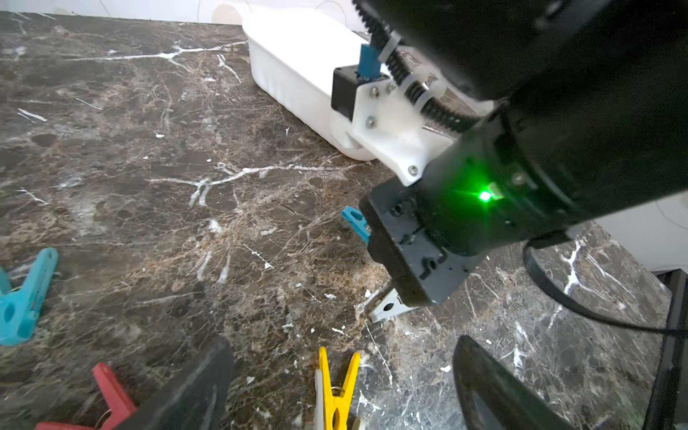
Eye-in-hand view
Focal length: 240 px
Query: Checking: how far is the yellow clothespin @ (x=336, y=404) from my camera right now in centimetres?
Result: 16.1 cm
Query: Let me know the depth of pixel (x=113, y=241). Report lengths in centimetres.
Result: 18.8 cm
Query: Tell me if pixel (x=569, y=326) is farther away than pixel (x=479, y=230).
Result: yep
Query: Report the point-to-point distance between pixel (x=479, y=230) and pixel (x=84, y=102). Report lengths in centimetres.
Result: 37.6 cm
